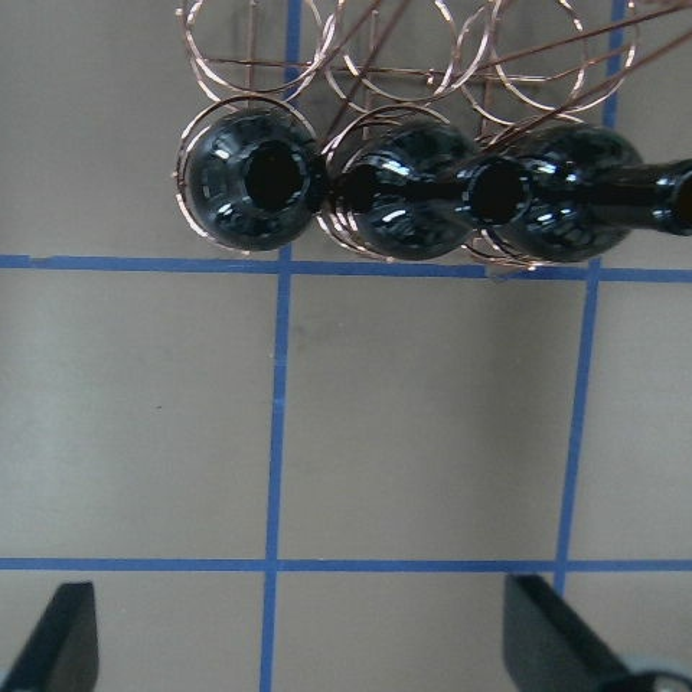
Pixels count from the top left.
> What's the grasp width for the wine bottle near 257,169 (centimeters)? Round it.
7 cm
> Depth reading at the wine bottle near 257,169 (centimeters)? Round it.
24 cm
